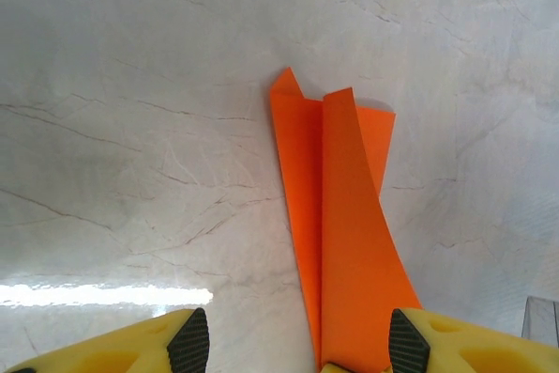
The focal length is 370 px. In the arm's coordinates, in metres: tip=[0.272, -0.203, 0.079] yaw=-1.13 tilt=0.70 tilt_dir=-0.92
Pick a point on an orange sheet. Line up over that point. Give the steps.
Orange sheet: pixel (332, 142)
Spot straight below the gripper: (191, 242)
Offset right in the image ≈ 0.055 m
Offset up in the image ≈ 0.034 m
Image right, in the arm's axes = (cos(yaw), sin(yaw)) = (cos(-1.13), sin(-1.13)) = (0.427, -0.904)
Image up, in the arm's axes = (-sin(yaw), cos(yaw)) = (0.904, 0.427)
Move = offset right × image right + offset up × image up = 0.055 × (0.427, -0.904) + 0.034 × (0.904, 0.427) = (0.054, -0.035) m
Goal = tip + move = (0.272, -0.203) + (0.054, -0.035) = (0.326, -0.238) m
Length of the move = √(0.054² + (-0.035)²) = 0.064 m
Already lined up (within 0.02 m)? 0.064 ≥ 0.02, so no
